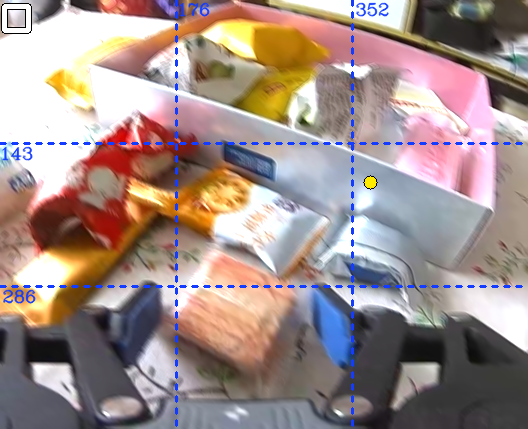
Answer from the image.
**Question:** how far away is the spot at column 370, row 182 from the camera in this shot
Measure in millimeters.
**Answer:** 177 millimeters

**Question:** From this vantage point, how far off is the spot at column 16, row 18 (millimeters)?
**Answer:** 1278 millimeters

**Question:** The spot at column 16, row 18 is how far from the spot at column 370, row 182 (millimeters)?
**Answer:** 1768 millimeters

